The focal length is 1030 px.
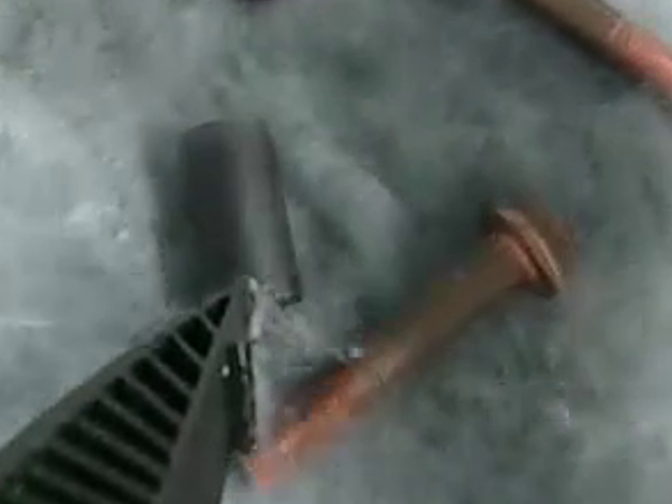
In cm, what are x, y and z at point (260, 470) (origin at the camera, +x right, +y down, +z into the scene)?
(-1.4, 4.1, 19.8)

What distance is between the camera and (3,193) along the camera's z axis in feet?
0.662

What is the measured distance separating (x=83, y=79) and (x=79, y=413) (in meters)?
0.117

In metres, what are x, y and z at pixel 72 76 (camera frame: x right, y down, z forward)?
(-0.054, -0.036, 0.209)

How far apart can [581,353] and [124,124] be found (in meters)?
0.104

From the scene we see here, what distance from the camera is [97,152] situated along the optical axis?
0.206 meters

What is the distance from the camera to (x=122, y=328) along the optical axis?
0.656ft

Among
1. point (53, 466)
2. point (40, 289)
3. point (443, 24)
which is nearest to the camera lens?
point (53, 466)

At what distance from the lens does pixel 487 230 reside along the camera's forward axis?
21.5 centimetres

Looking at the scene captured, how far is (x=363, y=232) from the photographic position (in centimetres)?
21.1

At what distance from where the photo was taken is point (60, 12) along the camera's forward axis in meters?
0.211

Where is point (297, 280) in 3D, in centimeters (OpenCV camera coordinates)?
(-0.8, 0.6, 20.7)

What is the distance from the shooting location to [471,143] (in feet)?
0.718

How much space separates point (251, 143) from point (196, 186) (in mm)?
14

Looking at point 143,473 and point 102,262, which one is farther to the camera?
point 102,262

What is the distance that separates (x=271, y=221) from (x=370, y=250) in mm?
21

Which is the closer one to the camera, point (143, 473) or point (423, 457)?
point (143, 473)

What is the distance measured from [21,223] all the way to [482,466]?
0.102 meters

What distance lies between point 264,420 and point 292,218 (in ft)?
0.131

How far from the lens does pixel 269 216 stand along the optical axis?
0.685 feet

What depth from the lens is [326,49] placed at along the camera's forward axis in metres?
0.219

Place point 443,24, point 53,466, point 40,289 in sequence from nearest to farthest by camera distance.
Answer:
point 53,466, point 40,289, point 443,24
